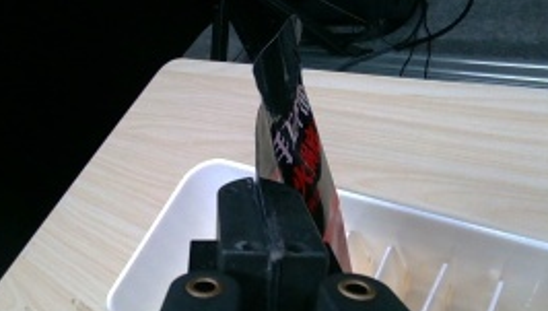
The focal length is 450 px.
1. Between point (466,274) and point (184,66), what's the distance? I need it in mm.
Approximately 411 millimetres.
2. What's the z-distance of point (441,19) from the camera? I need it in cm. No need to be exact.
Approximately 137 centimetres.
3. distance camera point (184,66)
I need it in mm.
Approximately 556 millimetres.
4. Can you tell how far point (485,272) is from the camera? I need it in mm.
Approximately 242 millimetres.
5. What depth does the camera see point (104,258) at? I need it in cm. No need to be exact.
Approximately 41 centimetres.
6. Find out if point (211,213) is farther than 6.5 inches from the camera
Yes.
